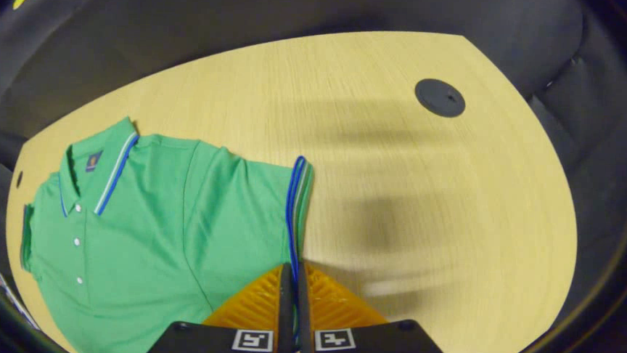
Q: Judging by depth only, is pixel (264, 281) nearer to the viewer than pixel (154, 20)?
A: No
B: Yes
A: B
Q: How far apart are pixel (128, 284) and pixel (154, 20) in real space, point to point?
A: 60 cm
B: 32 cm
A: B
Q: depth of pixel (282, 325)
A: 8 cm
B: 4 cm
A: A
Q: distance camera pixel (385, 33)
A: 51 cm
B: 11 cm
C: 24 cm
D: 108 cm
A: C
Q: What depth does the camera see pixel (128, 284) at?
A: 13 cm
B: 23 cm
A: A
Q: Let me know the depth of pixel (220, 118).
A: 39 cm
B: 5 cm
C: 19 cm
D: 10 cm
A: C
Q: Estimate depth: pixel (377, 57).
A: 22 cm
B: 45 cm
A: A
